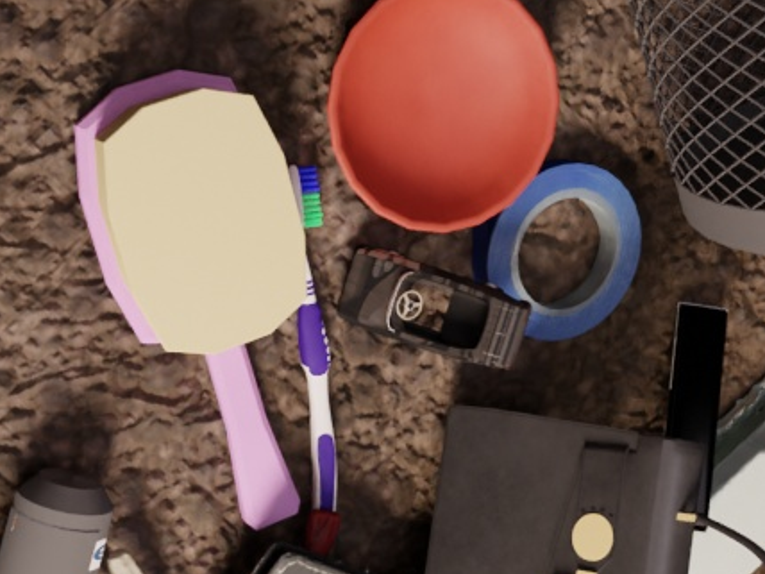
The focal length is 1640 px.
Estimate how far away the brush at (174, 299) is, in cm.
76.5
